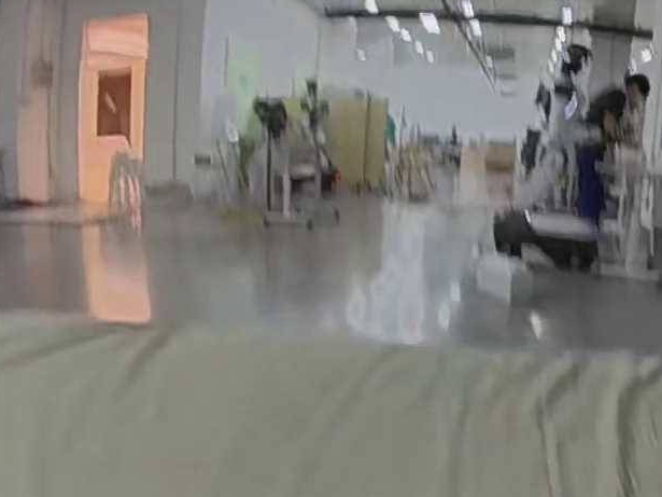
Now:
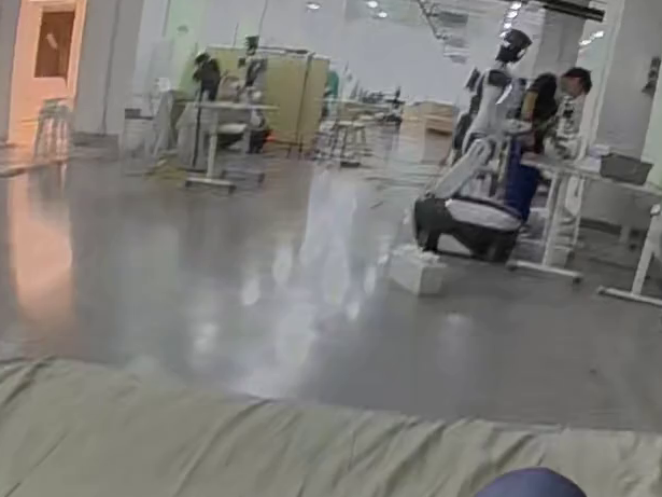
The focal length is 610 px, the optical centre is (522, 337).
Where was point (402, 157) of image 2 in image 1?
[466, 193]
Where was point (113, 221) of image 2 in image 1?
[190, 263]
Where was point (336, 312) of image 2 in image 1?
[424, 323]
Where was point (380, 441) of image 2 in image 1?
[530, 366]
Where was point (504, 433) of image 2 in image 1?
[645, 358]
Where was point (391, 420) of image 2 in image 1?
[534, 354]
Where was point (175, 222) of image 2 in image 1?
[252, 262]
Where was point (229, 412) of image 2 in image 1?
[374, 352]
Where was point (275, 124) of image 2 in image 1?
[341, 165]
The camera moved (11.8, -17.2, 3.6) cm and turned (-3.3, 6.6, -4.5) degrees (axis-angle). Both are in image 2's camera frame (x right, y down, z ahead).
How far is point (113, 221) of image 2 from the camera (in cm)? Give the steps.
In image 1: (190, 263)
Lens distortion: too large to triangulate
Depth by eye ≈ 358.5 cm
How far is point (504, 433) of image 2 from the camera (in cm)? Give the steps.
In image 1: (645, 358)
Lens distortion: small
Corrected for the turn = (645, 358) rotated by (3.3, -6.6, 4.5) degrees = (573, 329)
Disparity in y = 329 - 433 = -104 px
Pixels from centre = 329 - 337 = -8 px
Depth = (focal length · move down - pixels from centre · move ahead) / disparity = (610 · (-17.2) - (-8) · 3.6) / (-104) = (-10492 - (-28.8)) / (-104) = -10463.2 / (-104) = 100.6 cm
